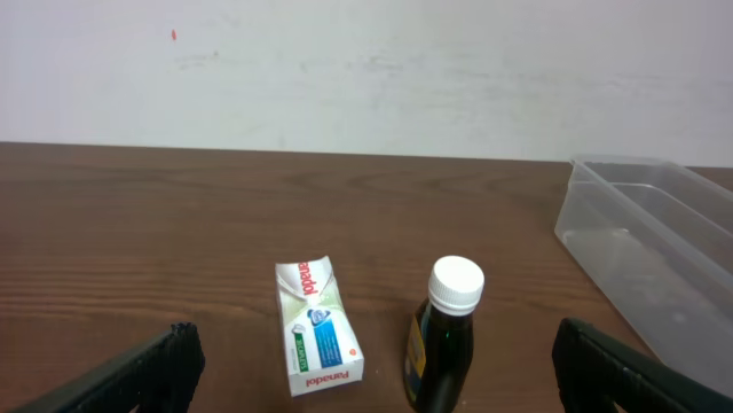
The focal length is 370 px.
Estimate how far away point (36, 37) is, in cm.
49.7
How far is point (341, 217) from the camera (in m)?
0.46
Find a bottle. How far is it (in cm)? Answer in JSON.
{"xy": [439, 356], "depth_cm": 22.1}
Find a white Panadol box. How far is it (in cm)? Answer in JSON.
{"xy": [324, 357], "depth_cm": 24.8}
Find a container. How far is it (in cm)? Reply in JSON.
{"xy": [645, 227], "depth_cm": 31.2}
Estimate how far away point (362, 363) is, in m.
0.25
